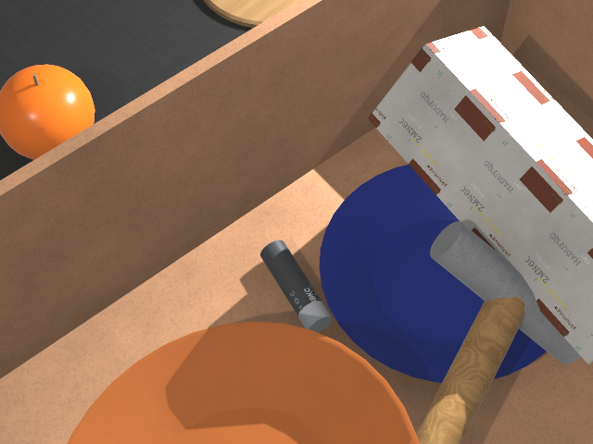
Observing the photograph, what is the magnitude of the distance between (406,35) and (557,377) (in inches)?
9.60

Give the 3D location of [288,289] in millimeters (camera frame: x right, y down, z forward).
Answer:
(-5, 44, 741)

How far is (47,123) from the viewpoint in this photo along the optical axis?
77.1 cm

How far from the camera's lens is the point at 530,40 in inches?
33.14

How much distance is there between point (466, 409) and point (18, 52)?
1.461 feet

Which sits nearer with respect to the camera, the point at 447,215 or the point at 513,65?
the point at 513,65

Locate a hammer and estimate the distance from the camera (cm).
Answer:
[485, 333], 66.5 cm

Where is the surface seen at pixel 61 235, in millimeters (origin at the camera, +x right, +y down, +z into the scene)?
(-134, 8, 659)

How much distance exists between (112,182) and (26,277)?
0.075 metres

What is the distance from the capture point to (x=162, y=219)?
2.368 ft

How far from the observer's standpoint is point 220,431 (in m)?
0.679

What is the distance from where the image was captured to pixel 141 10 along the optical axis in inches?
35.25

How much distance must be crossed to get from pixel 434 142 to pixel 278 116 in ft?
0.336

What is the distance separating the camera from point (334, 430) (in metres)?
0.657

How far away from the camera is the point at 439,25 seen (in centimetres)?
78.9

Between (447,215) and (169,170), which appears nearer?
(169,170)

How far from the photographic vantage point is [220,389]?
27.08 inches

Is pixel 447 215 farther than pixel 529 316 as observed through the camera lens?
Yes
